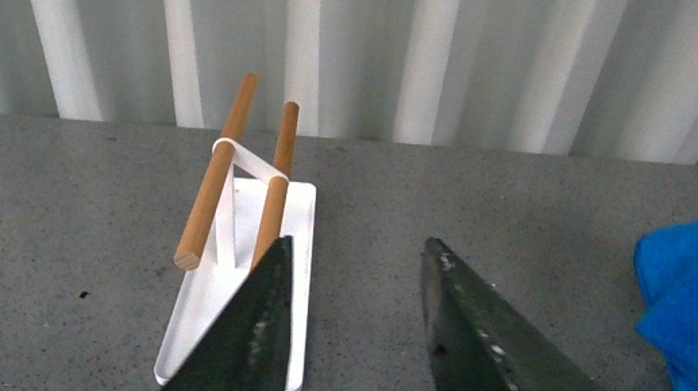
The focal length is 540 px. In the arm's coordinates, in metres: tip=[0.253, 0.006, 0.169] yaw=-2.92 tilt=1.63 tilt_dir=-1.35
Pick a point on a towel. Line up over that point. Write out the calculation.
Towel: pixel (689, 321)
Spot straight below the gripper: below the image
Gap right in the image ≈ 0.243 m
Gap up in the image ≈ 0.169 m
Image right, in the arm's axes = (cos(yaw), sin(yaw)) = (cos(-2.92), sin(-2.92)) = (-0.976, -0.220)
Image up, in the arm's axes = (-sin(yaw), cos(yaw)) = (0.220, -0.976)
Move = gap right * image right + gap up * image up = 0.243 * (-0.976, -0.220) + 0.169 * (0.220, -0.976) = (-0.200, -0.218) m
Target = tip + move = (0.253, 0.006) + (-0.200, -0.218) = (0.053, -0.212) m
Distance to move = sqrt((-0.200)^2 + (-0.218)^2) = 0.296 m
Already lined up (within 0.02 m)? 0.296 >= 0.02, so no
